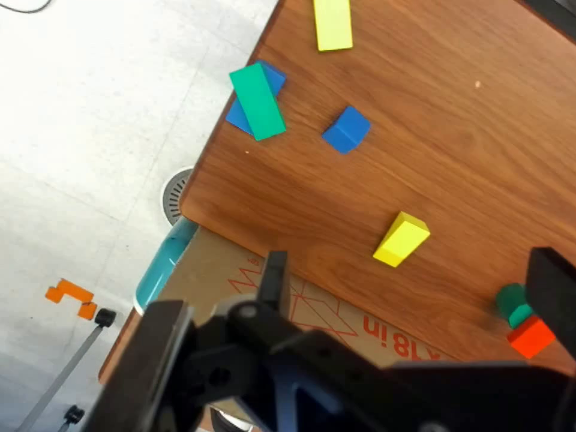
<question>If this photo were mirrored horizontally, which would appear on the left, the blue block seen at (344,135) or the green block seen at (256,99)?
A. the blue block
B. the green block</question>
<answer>A</answer>
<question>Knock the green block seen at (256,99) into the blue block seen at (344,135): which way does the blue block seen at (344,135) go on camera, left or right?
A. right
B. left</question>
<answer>A</answer>
